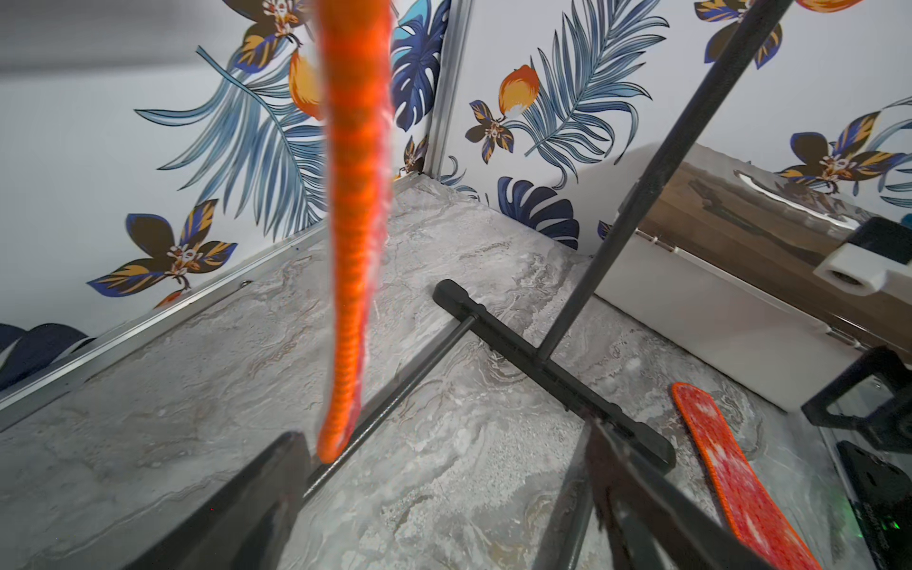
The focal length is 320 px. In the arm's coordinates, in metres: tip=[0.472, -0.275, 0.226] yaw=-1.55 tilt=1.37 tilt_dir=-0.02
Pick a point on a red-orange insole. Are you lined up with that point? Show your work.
Red-orange insole: at (761, 527)
Going straight down, the gripper lands: below the picture
Error right in the picture ≈ 0.357 m
Error up in the picture ≈ 0.056 m
Picture right, in the arm's axes = (cos(yaw), sin(yaw)) = (cos(-1.55), sin(-1.55)) = (0.021, -1.000)
Picture up, in the arm's axes = (-sin(yaw), cos(yaw)) = (1.000, 0.021)
Move = error right * picture right + error up * picture up = 0.357 * (0.021, -1.000) + 0.056 * (1.000, 0.021) = (0.063, -0.356) m
Goal = tip + move = (0.472, -0.275) + (0.063, -0.356) = (0.535, -0.631) m
Length of the move = sqrt(0.063^2 + (-0.356)^2) = 0.362 m
Lined up (within 0.02 m)? 0.362 >= 0.02, so no
